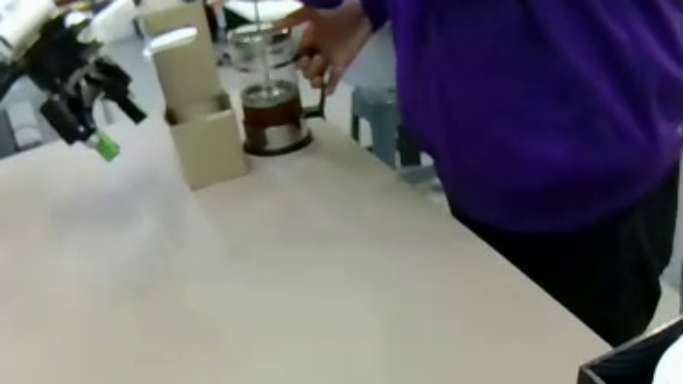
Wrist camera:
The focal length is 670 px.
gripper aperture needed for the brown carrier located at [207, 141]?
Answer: 0.084 m
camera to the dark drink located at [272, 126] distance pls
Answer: 0.907 m
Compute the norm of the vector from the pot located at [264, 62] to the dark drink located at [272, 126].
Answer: 0.092 m
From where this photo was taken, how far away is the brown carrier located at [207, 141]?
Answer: 0.846 m
